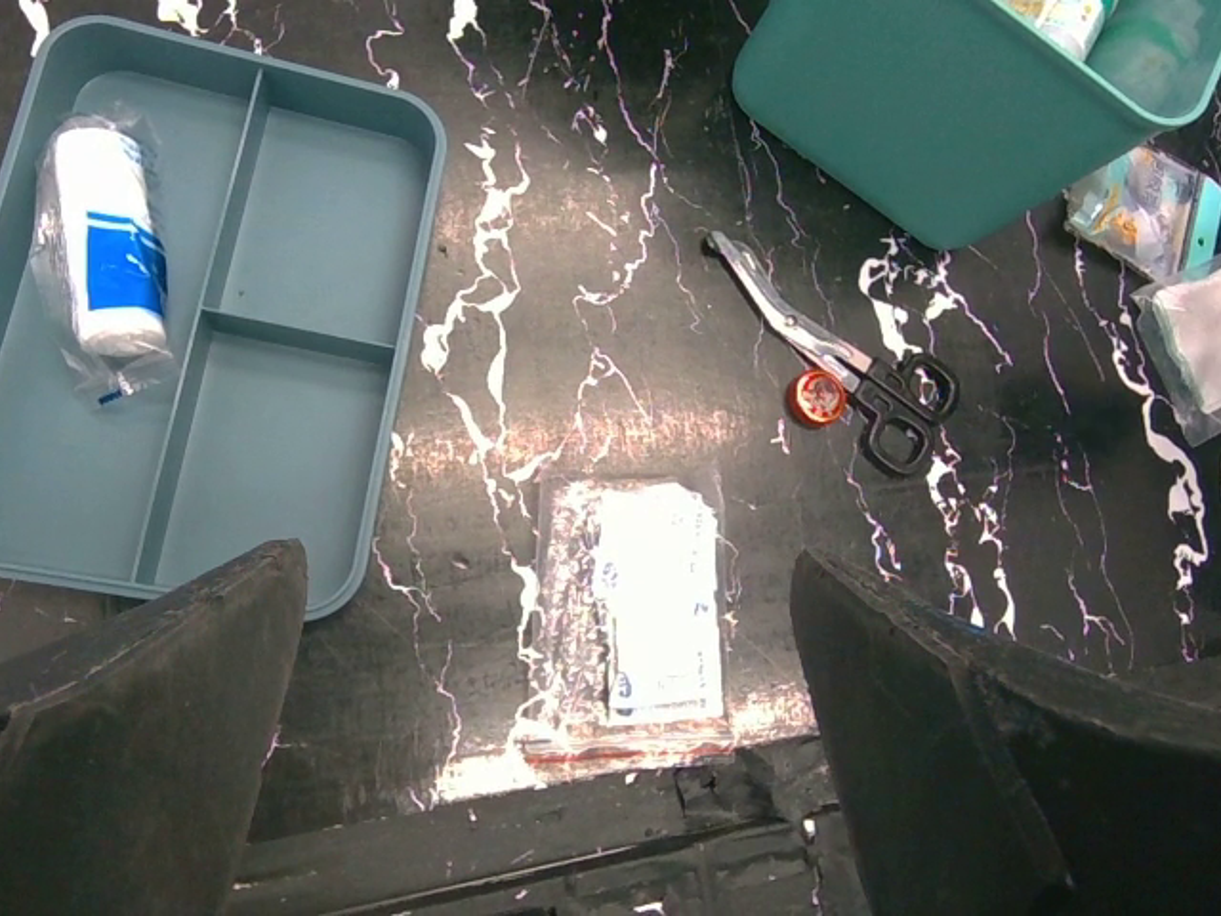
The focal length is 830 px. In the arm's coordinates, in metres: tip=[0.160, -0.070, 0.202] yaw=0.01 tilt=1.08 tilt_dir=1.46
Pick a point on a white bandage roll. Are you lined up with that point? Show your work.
White bandage roll: at (115, 262)
Going straight down, the gripper lands at: (447, 598)
Gap right in the picture ~ -0.126 m
Gap up in the picture ~ 0.119 m
Picture right, in the arm's axes = (cos(yaw), sin(yaw)) = (cos(0.01), sin(0.01)) = (1.000, 0.010)
Picture up, in the arm's axes = (-sin(yaw), cos(yaw)) = (-0.010, 1.000)
Move = gap right * picture right + gap up * picture up = -0.126 * (1.000, 0.010) + 0.119 * (-0.010, 1.000) = (-0.127, 0.118) m
Goal = tip + move = (0.160, -0.070) + (-0.127, 0.118) = (0.033, 0.048) m
Distance to move = sqrt((-0.127)**2 + 0.118**2) = 0.173 m
Lined up (within 0.02 m)? 0.173 >= 0.02, so no
